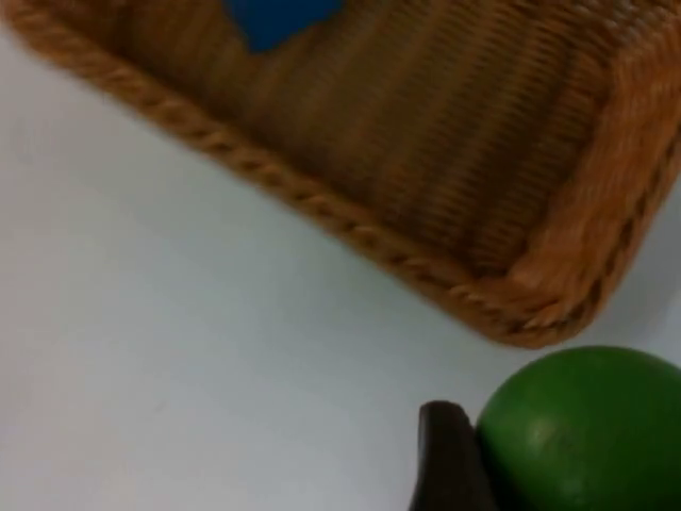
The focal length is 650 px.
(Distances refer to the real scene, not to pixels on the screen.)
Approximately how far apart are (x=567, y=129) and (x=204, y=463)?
0.238 meters

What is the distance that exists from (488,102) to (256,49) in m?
0.118

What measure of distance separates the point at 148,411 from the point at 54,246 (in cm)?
9.5

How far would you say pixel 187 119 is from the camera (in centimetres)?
26.4

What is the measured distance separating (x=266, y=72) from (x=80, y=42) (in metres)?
0.091

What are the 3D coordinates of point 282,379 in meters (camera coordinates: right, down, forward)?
(-0.027, 0.051, 0.313)

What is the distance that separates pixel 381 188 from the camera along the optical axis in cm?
31.6

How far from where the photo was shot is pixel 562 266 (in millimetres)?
270

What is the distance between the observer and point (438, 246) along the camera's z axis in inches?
12.26

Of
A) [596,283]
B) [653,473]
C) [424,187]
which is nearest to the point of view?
[653,473]

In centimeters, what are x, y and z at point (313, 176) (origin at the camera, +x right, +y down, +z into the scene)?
(-1.3, -4.8, 31.6)

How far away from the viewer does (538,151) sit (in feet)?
1.049

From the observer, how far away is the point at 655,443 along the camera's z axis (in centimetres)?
9.6

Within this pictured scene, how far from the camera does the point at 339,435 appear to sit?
309mm

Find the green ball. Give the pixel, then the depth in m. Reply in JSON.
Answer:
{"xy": [580, 427], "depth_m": 0.099}

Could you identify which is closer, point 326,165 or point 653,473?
point 653,473

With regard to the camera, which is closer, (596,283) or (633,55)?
(596,283)

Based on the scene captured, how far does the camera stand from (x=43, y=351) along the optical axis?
31.5 cm
